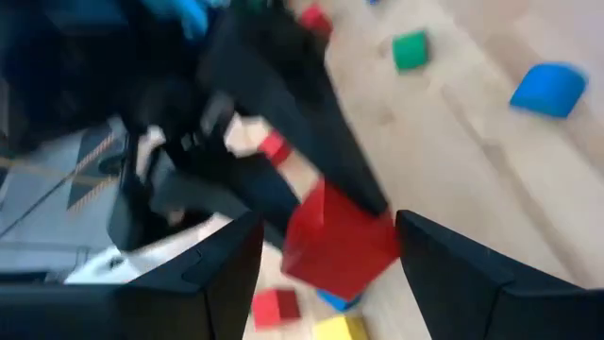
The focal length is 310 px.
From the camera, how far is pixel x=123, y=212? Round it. 15cm
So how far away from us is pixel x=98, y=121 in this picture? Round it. 12cm
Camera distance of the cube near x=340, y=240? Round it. 10cm
